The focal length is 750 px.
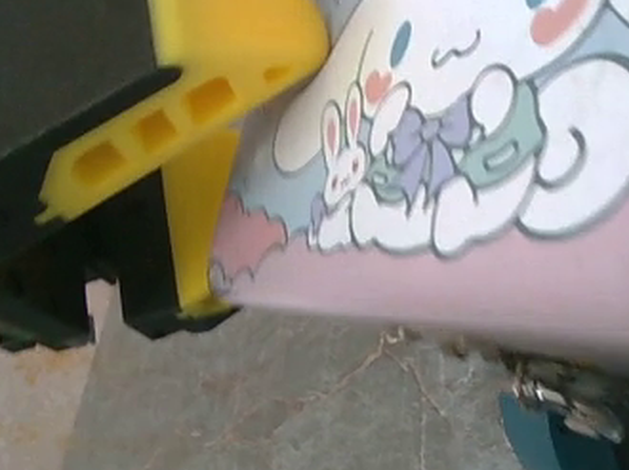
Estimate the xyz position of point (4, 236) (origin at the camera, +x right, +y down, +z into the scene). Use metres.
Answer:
(-0.054, 0.000, 0.141)

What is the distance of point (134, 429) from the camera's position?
1.546 ft

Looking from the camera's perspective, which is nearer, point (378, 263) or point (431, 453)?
point (378, 263)

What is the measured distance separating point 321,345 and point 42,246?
0.411 ft

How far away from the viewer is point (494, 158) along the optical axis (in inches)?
3.49

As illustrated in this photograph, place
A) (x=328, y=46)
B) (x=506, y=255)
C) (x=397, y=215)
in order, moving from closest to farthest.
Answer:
(x=506, y=255) → (x=397, y=215) → (x=328, y=46)

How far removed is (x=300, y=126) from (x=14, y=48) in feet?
0.168

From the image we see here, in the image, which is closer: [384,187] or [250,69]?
[384,187]

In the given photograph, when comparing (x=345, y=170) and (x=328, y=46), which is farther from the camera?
(x=328, y=46)

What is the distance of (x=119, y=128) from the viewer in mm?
134

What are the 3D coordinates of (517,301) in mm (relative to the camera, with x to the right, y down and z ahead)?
(22, 7, 78)

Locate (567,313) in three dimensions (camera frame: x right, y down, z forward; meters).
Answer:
(0.025, 0.008, 0.071)

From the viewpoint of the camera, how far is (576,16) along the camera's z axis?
8.2 centimetres

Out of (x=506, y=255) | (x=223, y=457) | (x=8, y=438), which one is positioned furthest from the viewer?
(x=8, y=438)

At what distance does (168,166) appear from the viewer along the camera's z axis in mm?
215

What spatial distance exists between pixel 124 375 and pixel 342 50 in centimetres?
42.9

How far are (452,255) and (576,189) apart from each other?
21 mm

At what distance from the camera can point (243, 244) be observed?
161mm

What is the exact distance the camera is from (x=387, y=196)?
0.361 feet

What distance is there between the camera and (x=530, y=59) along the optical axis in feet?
0.287

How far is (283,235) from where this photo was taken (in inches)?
5.62

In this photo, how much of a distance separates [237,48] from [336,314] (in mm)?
52
